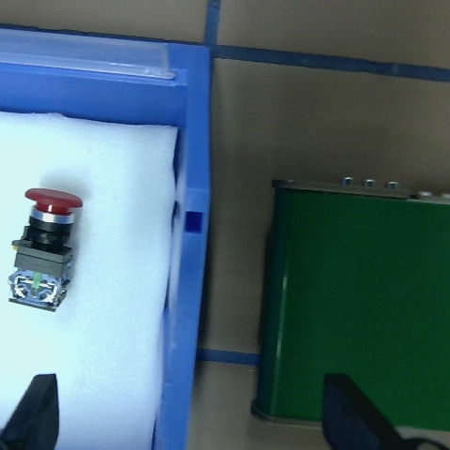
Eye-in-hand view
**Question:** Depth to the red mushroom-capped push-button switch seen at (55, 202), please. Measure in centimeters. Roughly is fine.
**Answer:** 29 centimeters

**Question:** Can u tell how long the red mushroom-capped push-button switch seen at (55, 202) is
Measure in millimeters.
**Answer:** 37 millimeters

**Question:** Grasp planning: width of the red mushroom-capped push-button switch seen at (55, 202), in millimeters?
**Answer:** 17 millimeters

